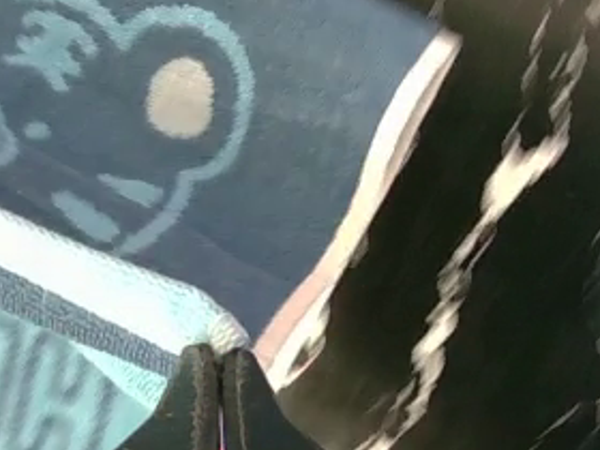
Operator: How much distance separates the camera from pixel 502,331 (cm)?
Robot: 27.1
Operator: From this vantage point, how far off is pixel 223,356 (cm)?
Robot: 13.8
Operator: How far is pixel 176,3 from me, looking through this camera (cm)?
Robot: 28.5
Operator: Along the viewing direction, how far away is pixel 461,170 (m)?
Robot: 0.278
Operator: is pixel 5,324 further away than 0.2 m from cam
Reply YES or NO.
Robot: YES.
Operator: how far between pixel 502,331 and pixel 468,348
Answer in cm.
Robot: 1.2
